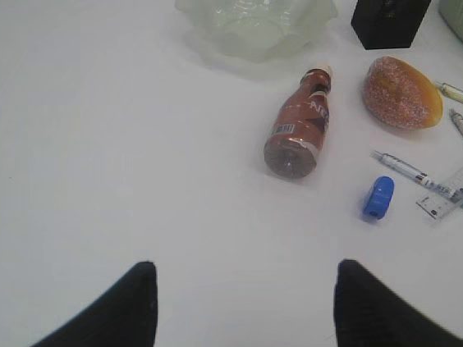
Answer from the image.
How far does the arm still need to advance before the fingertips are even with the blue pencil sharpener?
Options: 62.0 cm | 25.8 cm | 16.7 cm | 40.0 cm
25.8 cm

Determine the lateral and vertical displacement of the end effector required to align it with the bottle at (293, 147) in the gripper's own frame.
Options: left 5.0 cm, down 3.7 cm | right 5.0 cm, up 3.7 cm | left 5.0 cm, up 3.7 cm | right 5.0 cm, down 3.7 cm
right 5.0 cm, down 3.7 cm

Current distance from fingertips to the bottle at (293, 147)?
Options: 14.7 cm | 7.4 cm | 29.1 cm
29.1 cm

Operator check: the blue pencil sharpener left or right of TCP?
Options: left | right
right

